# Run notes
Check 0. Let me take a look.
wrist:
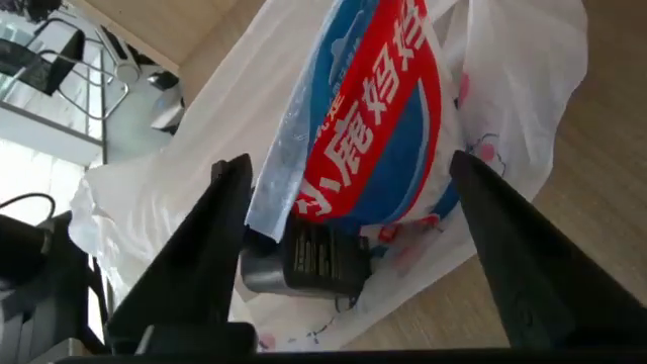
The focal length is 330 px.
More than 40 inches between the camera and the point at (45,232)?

no

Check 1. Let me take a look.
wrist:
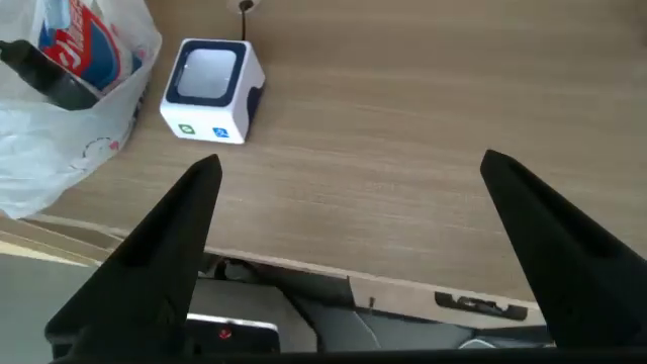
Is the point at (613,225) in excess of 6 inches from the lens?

yes

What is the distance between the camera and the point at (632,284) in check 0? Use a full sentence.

The camera is separated from the point at (632,284) in check 0 by 5.0 inches.

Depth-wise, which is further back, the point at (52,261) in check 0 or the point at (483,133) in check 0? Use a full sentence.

Seen from the camera, of the point at (52,261) in check 0 and the point at (483,133) in check 0 the further one is the point at (52,261) in check 0.

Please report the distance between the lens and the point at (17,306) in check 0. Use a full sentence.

From where the picture was taken, the point at (17,306) in check 0 is about 16.8 inches away.

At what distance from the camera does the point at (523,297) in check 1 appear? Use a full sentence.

The point at (523,297) in check 1 sits 11.3 inches from the camera.

